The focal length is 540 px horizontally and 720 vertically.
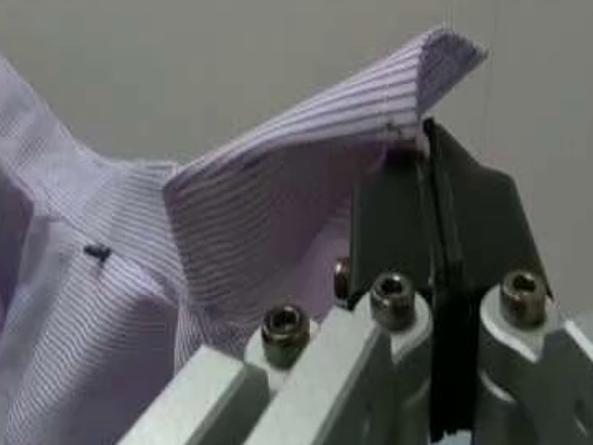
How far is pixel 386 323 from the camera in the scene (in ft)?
0.29

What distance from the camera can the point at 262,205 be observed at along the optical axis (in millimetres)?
154

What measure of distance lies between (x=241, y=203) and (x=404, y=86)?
0.177 feet

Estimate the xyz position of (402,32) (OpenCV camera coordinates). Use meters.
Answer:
(0.114, -0.153, 0.556)

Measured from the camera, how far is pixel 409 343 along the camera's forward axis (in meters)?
0.09

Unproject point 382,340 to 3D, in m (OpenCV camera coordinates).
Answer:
(0.013, 0.013, 0.082)

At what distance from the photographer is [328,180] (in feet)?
0.48

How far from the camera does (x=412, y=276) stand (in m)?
0.10

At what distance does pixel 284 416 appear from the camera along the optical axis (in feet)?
0.23

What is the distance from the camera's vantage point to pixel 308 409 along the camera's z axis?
0.07 meters

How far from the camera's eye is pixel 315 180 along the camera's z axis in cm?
14.6

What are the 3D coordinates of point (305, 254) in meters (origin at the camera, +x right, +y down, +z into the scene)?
(0.003, 0.007, 0.161)

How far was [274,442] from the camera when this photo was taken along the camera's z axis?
0.07m
